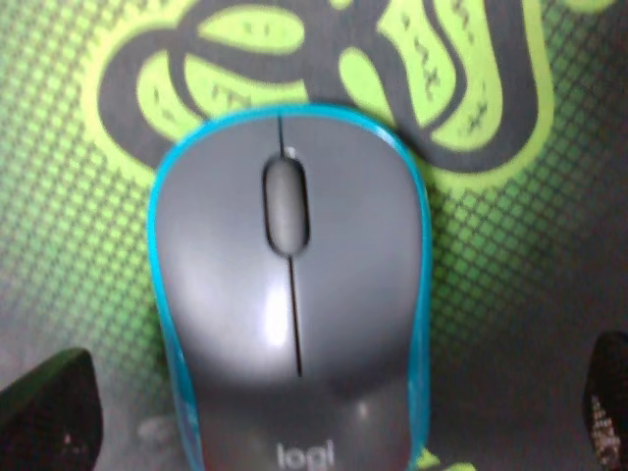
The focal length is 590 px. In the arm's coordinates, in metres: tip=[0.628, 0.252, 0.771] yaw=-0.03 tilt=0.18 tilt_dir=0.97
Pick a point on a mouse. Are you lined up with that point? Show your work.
Mouse: at (288, 226)
Going straight down, the gripper lands at: (336, 384)
Offset right in the image ≈ -0.009 m
Offset up in the image ≈ 0.034 m
Image right, in the arm's axes = (cos(yaw), sin(yaw)) = (cos(-0.03), sin(-0.03)) = (1.000, -0.030)
Image up, in the arm's axes = (-sin(yaw), cos(yaw)) = (0.030, 1.000)
Move = offset right × image right + offset up × image up = -0.009 × (1.000, -0.030) + 0.034 × (0.030, 1.000) = (-0.008, 0.034) m
Target = tip + move = (0.628, 0.252) + (-0.008, 0.034) = (0.620, 0.286) m
Length of the move = √((-0.008)² + 0.034²) = 0.035 m
Lined up (within 0.02 m)? 0.035 ≥ 0.02, so no
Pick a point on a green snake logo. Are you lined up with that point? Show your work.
Green snake logo: at (452, 73)
Going straight down, the gripper lands at: (336, 384)
Offset right in the image ≈ 0.028 m
Offset up in the image ≈ 0.062 m
Image right, in the arm's axes = (cos(yaw), sin(yaw)) = (cos(-0.03), sin(-0.03)) = (1.000, -0.030)
Image up, in the arm's axes = (-sin(yaw), cos(yaw)) = (0.030, 1.000)
Move = offset right × image right + offset up × image up = 0.028 × (1.000, -0.030) + 0.062 × (0.030, 1.000) = (0.030, 0.061) m
Target = tip + move = (0.628, 0.252) + (0.030, 0.061) = (0.658, 0.313) m
Length of the move = √(0.030² + 0.061²) = 0.068 m
Lined up (within 0.02 m)? 0.068 ≥ 0.02, so no
